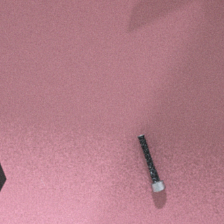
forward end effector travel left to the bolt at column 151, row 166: 0.051 metres
